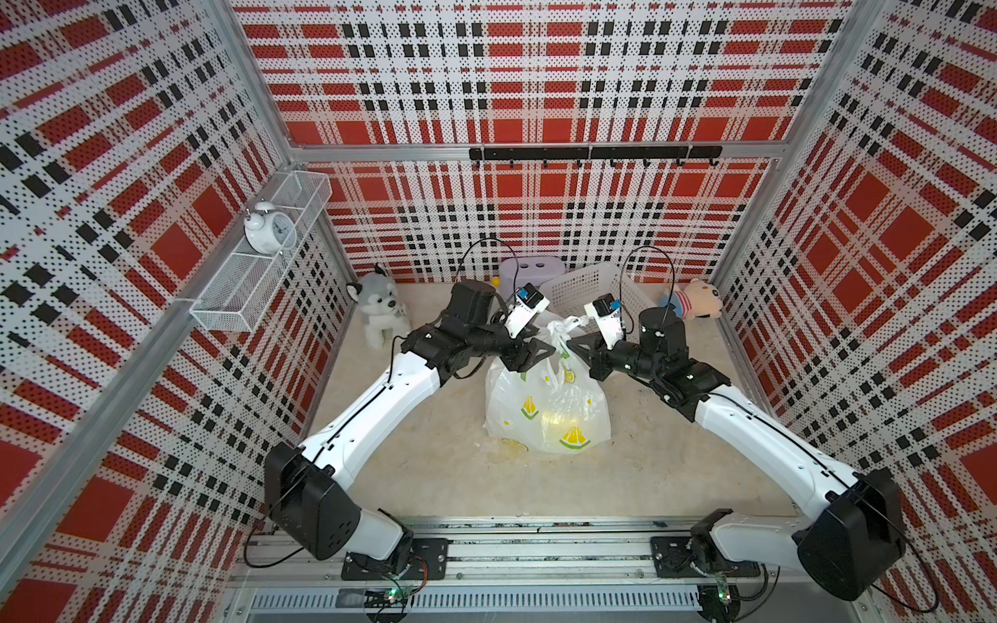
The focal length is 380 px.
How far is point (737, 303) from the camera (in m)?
1.178
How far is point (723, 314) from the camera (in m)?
1.222
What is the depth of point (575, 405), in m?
0.840
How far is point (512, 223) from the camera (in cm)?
111.3
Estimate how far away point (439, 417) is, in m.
0.948
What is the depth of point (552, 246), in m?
1.193
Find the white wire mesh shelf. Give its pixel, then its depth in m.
(303, 195), 0.918 m
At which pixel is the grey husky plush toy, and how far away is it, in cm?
(386, 315), 100.9 cm
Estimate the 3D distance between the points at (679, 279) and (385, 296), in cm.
92.8
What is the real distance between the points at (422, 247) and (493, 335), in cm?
64.5
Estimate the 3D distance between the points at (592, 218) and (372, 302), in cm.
65.3
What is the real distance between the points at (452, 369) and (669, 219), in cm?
85.3
